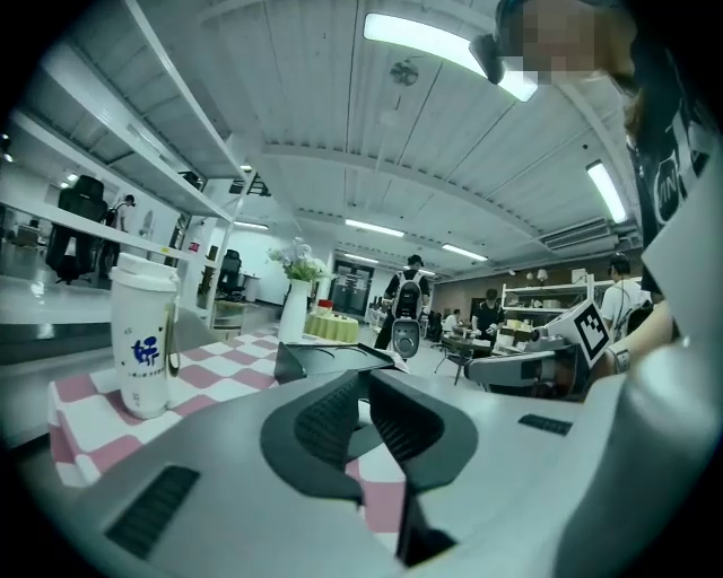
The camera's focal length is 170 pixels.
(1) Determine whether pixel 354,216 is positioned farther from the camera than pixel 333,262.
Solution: Nope
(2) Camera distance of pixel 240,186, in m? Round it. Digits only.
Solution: 3.9
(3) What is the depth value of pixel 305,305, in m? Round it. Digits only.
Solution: 0.6
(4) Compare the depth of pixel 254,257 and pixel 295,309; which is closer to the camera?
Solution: pixel 295,309
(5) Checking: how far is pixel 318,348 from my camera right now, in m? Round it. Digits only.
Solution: 0.4
